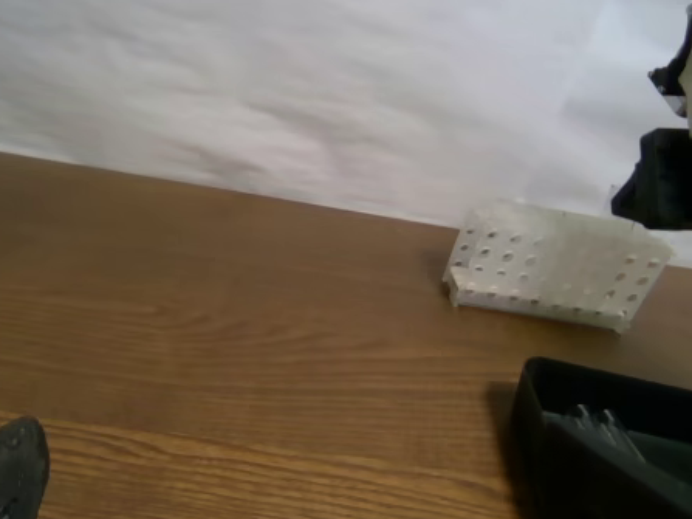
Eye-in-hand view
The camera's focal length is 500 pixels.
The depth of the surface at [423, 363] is 0.410m.
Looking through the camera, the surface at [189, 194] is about 0.588m away.
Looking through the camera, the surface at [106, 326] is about 0.359m away.
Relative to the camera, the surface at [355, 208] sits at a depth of 0.650m.
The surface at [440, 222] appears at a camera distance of 0.664m.
